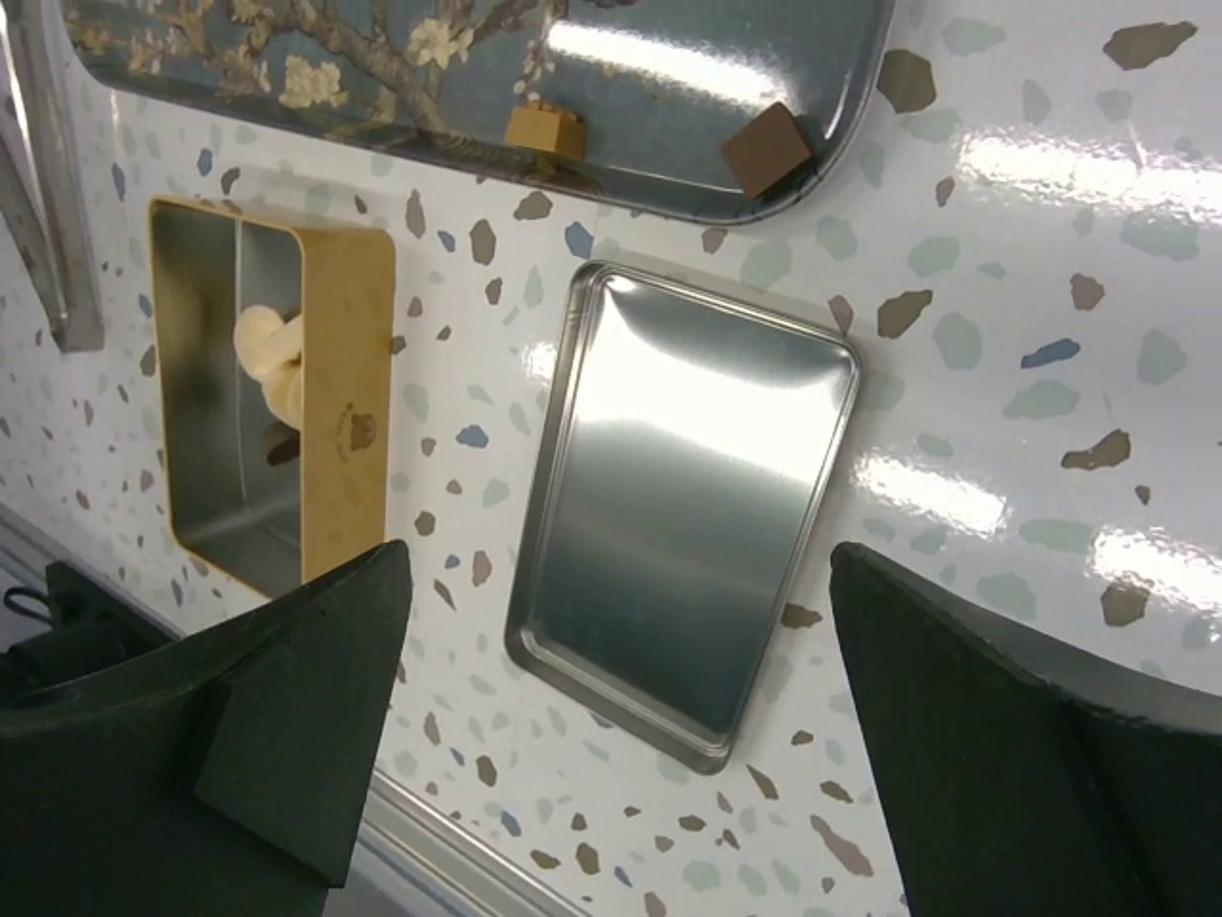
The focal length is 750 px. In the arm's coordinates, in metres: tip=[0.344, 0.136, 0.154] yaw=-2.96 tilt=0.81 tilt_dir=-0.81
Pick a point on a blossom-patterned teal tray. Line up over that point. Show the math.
Blossom-patterned teal tray: at (405, 77)
Going straight down, the gripper lands at: (823, 442)
Offset right in the image ≈ -0.182 m
Offset up in the image ≈ 0.143 m
Image right, in the arm's axes = (cos(yaw), sin(yaw)) = (cos(-2.96), sin(-2.96)) = (-0.984, -0.181)
Image up, in the arm's axes = (-sin(yaw), cos(yaw)) = (0.181, -0.984)
Move = offset right × image right + offset up × image up = -0.182 × (-0.984, -0.181) + 0.143 × (0.181, -0.984) = (0.205, -0.108) m
Target = tip + move = (0.344, 0.136) + (0.205, -0.108) = (0.549, 0.028) m
Length of the move = √(0.205² + (-0.108)²) = 0.232 m
Already lined up (within 0.02 m)? 0.232 ≥ 0.02, so no
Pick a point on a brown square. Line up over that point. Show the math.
Brown square: at (770, 148)
Going straight down, the gripper lands at: (823, 442)
Offset right in the image ≈ -0.014 m
Offset up in the image ≈ 0.097 m
Image right, in the arm's axes = (cos(yaw), sin(yaw)) = (cos(-2.96), sin(-2.96)) = (-0.984, -0.181)
Image up, in the arm's axes = (-sin(yaw), cos(yaw)) = (0.181, -0.984)
Move = offset right × image right + offset up × image up = -0.014 × (-0.984, -0.181) + 0.097 × (0.181, -0.984) = (0.031, -0.093) m
Target = tip + move = (0.344, 0.136) + (0.031, -0.093) = (0.375, 0.043) m
Length of the move = √(0.031² + (-0.093)²) = 0.098 m
Already lined up (within 0.02 m)? 0.098 ≥ 0.02, so no
